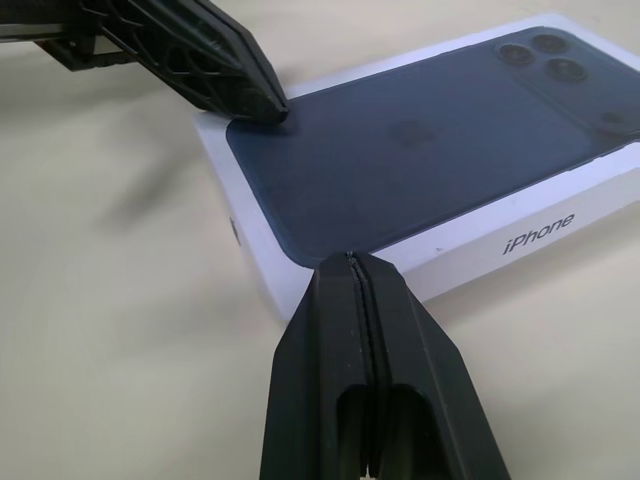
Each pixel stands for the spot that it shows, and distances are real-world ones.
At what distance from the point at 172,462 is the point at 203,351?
0.03 meters

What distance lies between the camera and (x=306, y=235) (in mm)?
107

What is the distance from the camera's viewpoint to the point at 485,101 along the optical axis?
13.7 centimetres

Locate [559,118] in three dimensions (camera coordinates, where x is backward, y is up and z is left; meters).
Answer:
(-0.130, 0.040, -0.082)

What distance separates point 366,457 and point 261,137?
9.8 centimetres

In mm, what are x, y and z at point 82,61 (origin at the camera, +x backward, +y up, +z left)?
(-149, 68, 89)

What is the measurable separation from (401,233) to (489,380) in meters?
0.05

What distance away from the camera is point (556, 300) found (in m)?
0.12

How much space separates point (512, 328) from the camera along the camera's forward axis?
120mm

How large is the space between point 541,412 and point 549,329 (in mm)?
26

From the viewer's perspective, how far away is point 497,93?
0.14 meters

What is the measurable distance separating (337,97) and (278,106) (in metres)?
0.03

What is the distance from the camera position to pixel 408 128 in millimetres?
129

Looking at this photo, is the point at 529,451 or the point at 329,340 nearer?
the point at 329,340

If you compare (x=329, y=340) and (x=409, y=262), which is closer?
(x=329, y=340)

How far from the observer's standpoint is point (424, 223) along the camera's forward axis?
10.6 cm

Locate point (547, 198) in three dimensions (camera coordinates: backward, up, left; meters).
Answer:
(-0.109, 0.012, -0.065)

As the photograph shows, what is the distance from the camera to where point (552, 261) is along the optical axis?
0.13 meters

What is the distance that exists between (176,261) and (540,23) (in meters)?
0.18

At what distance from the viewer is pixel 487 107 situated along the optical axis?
0.442 ft

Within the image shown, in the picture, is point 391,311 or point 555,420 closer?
point 391,311
